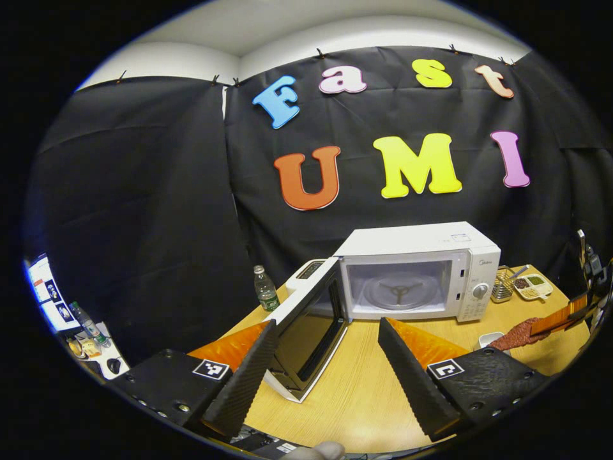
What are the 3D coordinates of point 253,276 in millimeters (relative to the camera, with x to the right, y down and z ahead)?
(-275, 266, 1000)

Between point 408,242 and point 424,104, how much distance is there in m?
0.722

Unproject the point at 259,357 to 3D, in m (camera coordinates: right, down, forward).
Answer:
(-0.032, 0.087, 0.100)

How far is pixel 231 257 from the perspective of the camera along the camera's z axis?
36.68 inches

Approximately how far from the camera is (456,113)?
1.848ft

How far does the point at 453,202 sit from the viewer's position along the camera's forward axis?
656 millimetres

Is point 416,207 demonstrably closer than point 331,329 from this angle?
No

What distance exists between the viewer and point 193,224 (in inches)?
32.34

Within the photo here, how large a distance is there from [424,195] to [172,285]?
1.156 m

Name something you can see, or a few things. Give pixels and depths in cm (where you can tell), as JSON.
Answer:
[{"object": "microwave", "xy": [418, 271], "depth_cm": 60.9}, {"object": "desk", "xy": [361, 390]}]

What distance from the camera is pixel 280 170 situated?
0.881 m

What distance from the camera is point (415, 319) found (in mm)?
453

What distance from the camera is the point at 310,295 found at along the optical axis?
0.349m

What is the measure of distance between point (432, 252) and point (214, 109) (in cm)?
120.1

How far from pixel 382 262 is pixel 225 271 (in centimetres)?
75.4

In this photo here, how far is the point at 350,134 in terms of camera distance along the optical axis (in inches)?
30.06

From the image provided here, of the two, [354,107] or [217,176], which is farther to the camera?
[217,176]

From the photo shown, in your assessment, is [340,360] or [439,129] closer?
[340,360]
